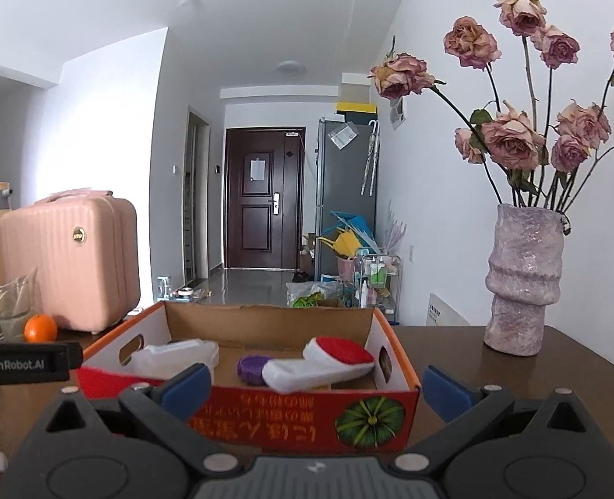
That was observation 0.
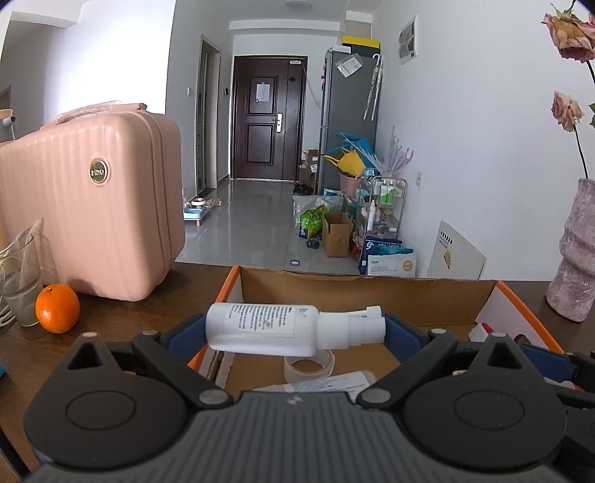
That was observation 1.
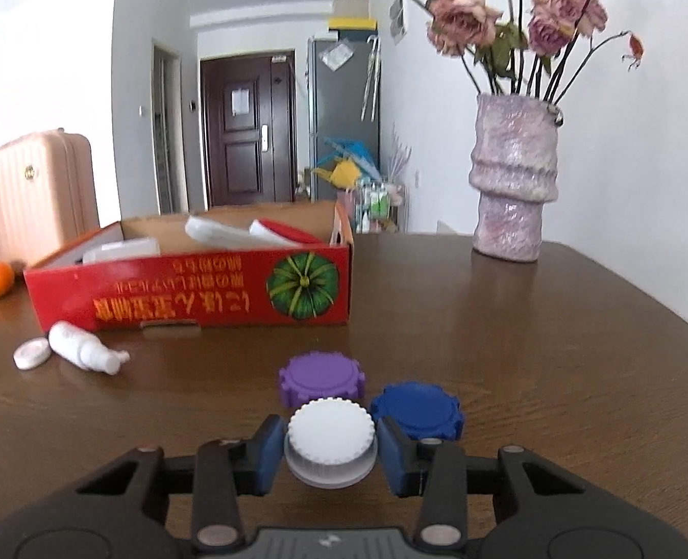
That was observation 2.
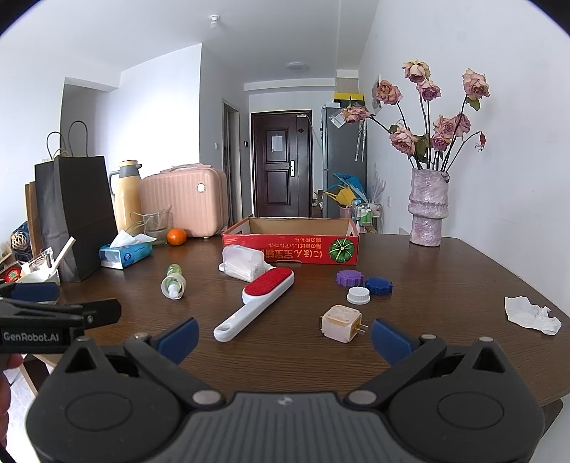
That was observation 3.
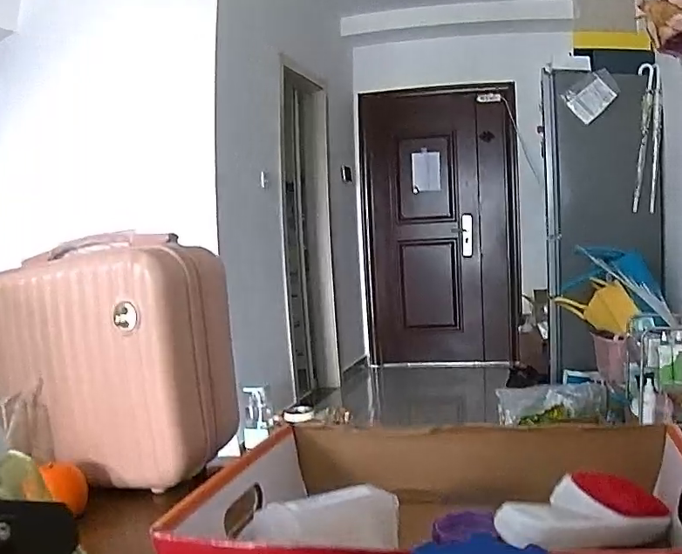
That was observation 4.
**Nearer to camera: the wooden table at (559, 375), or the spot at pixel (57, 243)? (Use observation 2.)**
the wooden table at (559, 375)

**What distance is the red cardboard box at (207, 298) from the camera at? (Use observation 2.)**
approx. 30.4 cm

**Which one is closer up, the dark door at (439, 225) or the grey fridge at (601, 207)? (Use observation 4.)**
the grey fridge

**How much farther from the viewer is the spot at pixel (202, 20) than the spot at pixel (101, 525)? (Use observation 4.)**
approx. 235.5 cm

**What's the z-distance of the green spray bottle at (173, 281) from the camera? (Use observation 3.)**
approx. 46.1 cm

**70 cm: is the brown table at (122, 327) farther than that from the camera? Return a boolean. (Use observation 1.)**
false

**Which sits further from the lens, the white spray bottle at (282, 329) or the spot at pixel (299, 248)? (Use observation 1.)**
the spot at pixel (299, 248)

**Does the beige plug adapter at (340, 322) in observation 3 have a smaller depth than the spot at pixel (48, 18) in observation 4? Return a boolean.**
true

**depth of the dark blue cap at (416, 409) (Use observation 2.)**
approx. 19.5 cm

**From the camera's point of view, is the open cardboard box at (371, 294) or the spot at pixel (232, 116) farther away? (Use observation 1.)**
the spot at pixel (232, 116)

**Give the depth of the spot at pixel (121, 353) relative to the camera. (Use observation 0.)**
approx. 33.2 cm

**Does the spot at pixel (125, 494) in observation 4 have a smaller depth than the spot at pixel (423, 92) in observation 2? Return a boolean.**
true

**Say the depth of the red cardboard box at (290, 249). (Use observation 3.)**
approx. 61.9 cm

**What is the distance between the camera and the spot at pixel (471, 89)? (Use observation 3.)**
approx. 43.5 cm

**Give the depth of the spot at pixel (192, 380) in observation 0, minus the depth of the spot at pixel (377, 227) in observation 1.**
-176.6 cm

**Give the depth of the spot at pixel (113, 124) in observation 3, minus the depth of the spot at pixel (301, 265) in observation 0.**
-169.6 cm

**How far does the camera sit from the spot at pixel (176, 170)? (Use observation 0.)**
approx. 312.7 cm

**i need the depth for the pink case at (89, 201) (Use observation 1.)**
approx. 23.9 cm

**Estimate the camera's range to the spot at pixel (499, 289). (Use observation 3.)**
approx. 44.5 cm

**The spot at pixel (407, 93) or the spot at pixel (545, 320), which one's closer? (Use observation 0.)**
the spot at pixel (407, 93)

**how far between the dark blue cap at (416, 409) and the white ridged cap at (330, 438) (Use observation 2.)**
approx. 8.7 cm

